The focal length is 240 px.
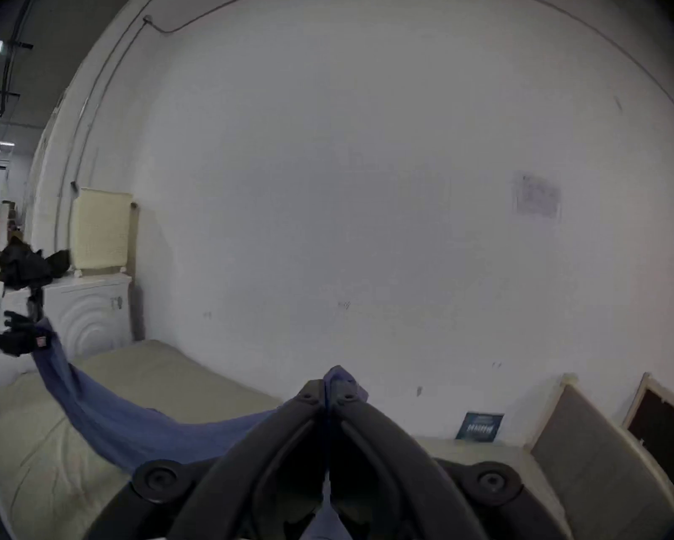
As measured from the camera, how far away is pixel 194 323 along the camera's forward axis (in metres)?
1.04

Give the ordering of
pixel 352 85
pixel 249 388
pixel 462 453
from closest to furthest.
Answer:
pixel 462 453, pixel 352 85, pixel 249 388

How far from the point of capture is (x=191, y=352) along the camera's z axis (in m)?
1.05

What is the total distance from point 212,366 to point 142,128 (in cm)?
170.9

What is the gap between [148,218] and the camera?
3.670ft

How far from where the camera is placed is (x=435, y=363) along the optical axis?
77.1 centimetres

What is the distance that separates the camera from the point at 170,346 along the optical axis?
42.17 inches

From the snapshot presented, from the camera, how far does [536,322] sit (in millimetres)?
668

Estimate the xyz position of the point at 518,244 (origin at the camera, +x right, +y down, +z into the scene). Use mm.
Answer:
(635, -94, 683)

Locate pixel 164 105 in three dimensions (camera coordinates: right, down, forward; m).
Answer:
(-1.142, -1.125, 1.079)

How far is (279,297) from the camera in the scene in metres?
0.91

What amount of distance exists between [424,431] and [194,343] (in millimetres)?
1151

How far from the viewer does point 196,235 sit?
3.306 feet

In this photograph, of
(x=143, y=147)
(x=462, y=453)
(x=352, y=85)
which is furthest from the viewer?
(x=143, y=147)

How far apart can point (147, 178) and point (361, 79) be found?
52.77 inches

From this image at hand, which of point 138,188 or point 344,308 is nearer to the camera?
point 344,308

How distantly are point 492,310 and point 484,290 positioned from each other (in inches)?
3.13

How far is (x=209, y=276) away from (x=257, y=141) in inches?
25.13

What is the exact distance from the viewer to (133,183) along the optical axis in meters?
1.17

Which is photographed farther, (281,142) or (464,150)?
(281,142)

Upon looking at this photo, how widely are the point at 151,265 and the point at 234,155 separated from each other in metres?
0.81

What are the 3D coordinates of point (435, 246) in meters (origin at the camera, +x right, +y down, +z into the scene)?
(0.330, -0.080, 0.759)

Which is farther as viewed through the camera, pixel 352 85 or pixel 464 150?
pixel 352 85
